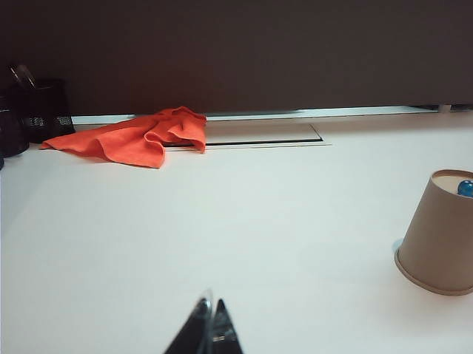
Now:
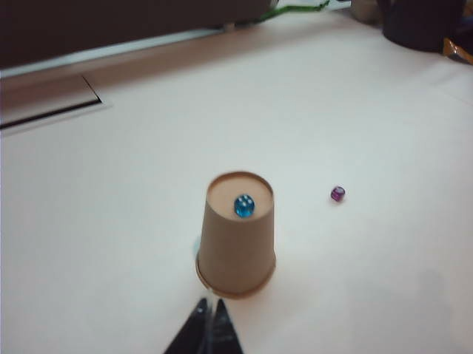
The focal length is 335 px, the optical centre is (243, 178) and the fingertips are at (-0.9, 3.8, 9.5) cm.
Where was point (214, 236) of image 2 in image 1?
[431, 216]
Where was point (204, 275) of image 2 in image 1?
[405, 263]
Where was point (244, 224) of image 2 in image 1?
[469, 200]
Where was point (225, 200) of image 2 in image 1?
[449, 185]
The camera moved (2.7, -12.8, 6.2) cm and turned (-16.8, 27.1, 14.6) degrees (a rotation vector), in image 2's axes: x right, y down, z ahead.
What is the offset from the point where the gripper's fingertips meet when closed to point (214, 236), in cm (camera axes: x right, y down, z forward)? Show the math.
Same point in image 1: (431, 216)
Lens distortion: small
With the camera's turn undone = (431, 216) rotated by (16.8, -27.1, -14.6) degrees = (250, 93)
Shift in y = 93 - 236 = -143 px
Pixels from centre = 93 - 178 = -85 px
Depth = (focal length · move down - pixels from centre · move ahead) / shift = (335 · (-12.8) - (-85) · 6.2) / (-143) = (-4288 - (-527)) / (-143) = -3761 / (-143) = 26.3 cm
Right of the camera = (x - centre x) · depth / focal length = (214 - 243) · 26.3 / 335 = -2.3 cm
Down from the camera = (y - centre y) · depth / focal length = (236 - 178) · 26.3 / 335 = 4.6 cm
Offset = (right, down, depth) - fingertips = (-2.3, 4.6, 26.3) - (-0.9, 3.8, 9.5) = (-1.4, 0.8, 16.8) cm
Between the fingers? no
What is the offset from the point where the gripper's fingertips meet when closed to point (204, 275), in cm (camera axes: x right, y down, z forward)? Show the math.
Same point in image 1: (405, 263)
Lens distortion: small
With the camera's turn undone = (405, 263) rotated by (16.8, -27.1, -14.6) degrees = (237, 140)
Shift in y = 140 - 275 = -135 px
Pixels from centre = 140 - 178 = -38 px
Depth = (focal length · move down - pixels from centre · move ahead) / shift = (335 · (-12.8) - (-38) · 6.2) / (-135) = (-4288 - (-235.6)) / (-135) = -4052.4 / (-135) = 30.0 cm
Right of the camera = (x - centre x) · depth / focal length = (204 - 243) · 30.0 / 335 = -3.5 cm
Down from the camera = (y - centre y) · depth / focal length = (275 - 178) · 30.0 / 335 = 8.7 cm
Offset = (right, down, depth) - fingertips = (-3.5, 8.7, 30.0) - (-0.9, 3.8, 9.5) = (-2.6, 4.9, 20.5) cm
Between the fingers? no
